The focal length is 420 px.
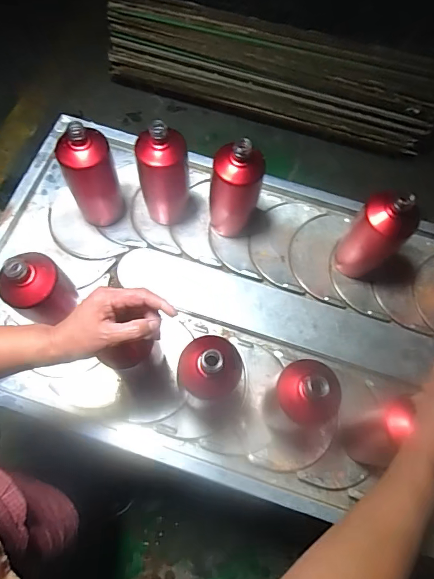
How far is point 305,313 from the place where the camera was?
714 millimetres

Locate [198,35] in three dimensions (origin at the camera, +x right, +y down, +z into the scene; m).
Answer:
(-0.064, -0.856, 1.415)

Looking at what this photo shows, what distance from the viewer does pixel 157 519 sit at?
1187 mm

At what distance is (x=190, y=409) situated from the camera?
65.4 cm

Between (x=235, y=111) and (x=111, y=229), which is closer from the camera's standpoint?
(x=111, y=229)

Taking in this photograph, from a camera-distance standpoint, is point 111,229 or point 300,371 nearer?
point 300,371

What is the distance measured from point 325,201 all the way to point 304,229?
0.252ft

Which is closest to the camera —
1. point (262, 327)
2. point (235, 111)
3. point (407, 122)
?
point (262, 327)

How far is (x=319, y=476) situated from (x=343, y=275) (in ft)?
1.12

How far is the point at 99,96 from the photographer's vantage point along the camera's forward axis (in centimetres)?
174.0

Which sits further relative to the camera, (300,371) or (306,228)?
(306,228)

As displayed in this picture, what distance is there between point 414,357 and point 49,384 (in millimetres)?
588

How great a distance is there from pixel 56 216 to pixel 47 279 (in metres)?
0.26

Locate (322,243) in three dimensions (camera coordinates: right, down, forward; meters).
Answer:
(0.194, -0.085, 0.774)

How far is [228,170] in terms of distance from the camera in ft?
2.04

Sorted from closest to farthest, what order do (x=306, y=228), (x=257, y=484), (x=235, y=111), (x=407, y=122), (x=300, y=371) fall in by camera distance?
1. (x=300, y=371)
2. (x=257, y=484)
3. (x=306, y=228)
4. (x=407, y=122)
5. (x=235, y=111)

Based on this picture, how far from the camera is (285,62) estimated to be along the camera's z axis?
143.4 centimetres

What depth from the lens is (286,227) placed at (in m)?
0.79

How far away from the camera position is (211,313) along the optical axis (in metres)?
0.71

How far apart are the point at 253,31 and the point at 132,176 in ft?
2.91

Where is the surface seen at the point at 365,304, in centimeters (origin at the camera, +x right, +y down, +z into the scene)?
(26.0, 2.7, 73.7)

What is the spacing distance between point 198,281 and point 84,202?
0.24m

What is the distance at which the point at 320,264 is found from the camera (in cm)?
76.8
